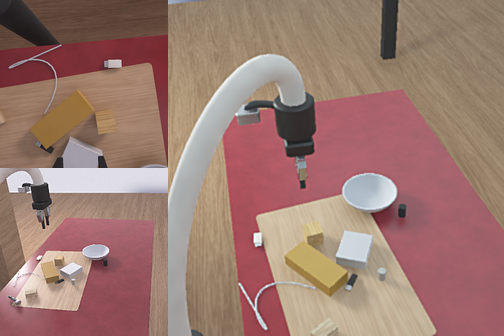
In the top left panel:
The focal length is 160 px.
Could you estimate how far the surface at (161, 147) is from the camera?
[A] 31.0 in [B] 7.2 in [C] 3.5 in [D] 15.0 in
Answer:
[D] 15.0 in
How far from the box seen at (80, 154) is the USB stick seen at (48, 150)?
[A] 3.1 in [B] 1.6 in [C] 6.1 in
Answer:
[A] 3.1 in
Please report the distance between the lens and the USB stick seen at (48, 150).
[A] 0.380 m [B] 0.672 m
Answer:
[A] 0.380 m
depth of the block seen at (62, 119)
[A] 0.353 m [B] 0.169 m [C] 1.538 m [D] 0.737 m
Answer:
[A] 0.353 m
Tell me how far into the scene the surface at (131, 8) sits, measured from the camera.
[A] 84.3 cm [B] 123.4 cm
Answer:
[B] 123.4 cm
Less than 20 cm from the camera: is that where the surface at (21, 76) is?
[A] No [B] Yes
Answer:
[A] No
